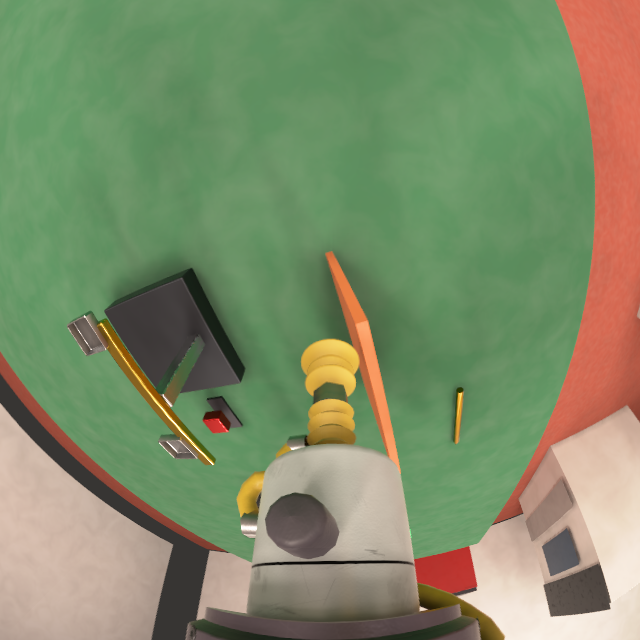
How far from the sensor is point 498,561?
2.60m

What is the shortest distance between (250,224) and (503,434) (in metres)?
0.49

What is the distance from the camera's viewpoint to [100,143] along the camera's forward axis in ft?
0.61

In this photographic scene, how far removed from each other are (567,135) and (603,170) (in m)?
1.38

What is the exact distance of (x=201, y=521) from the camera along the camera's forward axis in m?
0.66

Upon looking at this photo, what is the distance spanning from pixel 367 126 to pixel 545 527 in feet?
11.74

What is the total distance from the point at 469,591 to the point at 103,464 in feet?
7.29

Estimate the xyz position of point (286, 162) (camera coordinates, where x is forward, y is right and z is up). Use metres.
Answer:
(0.207, -0.027, 0.126)

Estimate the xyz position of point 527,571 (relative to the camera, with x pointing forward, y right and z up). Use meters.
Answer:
(2.245, 2.982, -3.615)

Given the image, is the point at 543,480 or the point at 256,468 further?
the point at 543,480

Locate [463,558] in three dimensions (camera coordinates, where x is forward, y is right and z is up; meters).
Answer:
(1.380, 1.015, -1.688)

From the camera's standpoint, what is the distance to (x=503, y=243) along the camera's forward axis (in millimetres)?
234

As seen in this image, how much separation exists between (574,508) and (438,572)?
4.327 ft

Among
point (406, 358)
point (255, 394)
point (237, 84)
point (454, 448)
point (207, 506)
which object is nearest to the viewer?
point (237, 84)

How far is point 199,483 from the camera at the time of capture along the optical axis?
0.50 meters

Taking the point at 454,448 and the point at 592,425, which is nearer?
the point at 454,448

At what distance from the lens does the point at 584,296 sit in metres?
0.26

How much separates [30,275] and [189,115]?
1.059ft

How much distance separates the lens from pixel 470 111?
0.17 meters

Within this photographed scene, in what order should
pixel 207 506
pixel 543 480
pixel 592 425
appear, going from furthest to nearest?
pixel 543 480 → pixel 592 425 → pixel 207 506

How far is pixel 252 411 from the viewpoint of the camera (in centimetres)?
36.0

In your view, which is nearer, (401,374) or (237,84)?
(237,84)

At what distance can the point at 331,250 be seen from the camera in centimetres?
24.7
